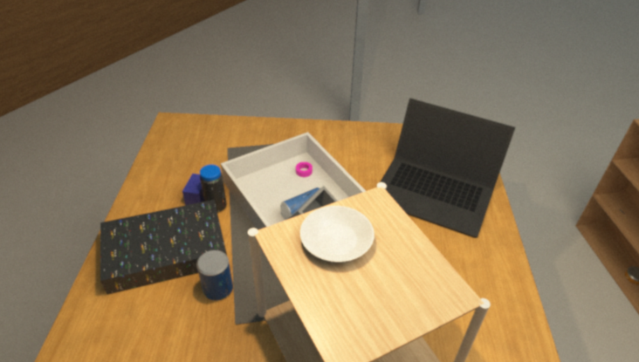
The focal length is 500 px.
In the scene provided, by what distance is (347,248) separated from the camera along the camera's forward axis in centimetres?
95.8

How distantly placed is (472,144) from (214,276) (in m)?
0.85

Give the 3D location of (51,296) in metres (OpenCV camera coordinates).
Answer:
(-1.131, 0.486, 2.122)

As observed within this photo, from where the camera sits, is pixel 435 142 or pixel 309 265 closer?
pixel 309 265

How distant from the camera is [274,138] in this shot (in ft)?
5.55

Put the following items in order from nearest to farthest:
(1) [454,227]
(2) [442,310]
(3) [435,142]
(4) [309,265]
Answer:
1. (2) [442,310]
2. (4) [309,265]
3. (1) [454,227]
4. (3) [435,142]

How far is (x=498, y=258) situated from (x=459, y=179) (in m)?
0.31

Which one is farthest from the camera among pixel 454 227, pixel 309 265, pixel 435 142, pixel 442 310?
pixel 435 142

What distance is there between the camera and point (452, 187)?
4.942ft

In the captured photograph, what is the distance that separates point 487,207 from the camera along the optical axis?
1451mm

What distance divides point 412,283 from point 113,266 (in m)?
0.74

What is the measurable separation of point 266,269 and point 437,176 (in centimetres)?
61.8

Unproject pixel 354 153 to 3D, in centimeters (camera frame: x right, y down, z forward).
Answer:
(11.7, -8.9, 163.8)

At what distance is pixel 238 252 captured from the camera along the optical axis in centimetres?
132.6

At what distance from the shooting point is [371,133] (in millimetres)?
1720

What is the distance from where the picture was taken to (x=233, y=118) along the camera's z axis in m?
1.77

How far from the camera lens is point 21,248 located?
7.574 ft

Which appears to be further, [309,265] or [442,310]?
[309,265]

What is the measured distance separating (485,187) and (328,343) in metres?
0.89

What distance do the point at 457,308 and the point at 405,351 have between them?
0.987 feet

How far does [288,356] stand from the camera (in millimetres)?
1104

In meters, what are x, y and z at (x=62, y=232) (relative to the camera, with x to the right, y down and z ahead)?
(-1.215, 0.244, 2.381)
